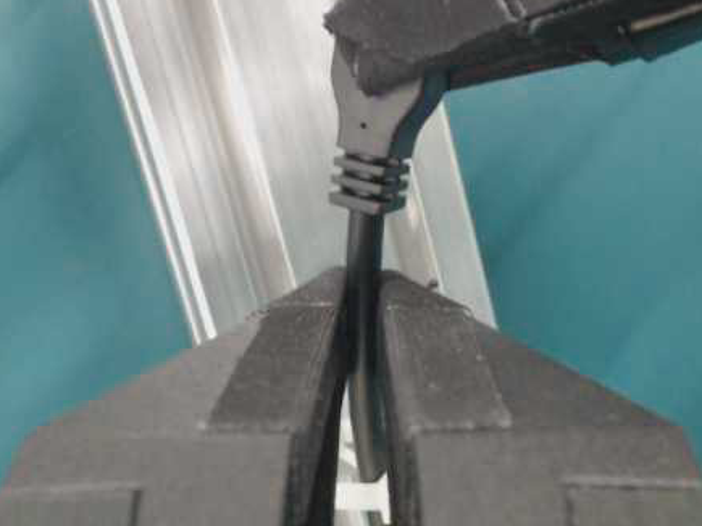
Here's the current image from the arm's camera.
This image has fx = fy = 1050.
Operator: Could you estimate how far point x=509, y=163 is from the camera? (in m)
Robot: 0.253 m
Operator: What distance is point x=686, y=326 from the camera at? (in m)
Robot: 0.276 m
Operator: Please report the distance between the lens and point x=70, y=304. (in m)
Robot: 0.222 m
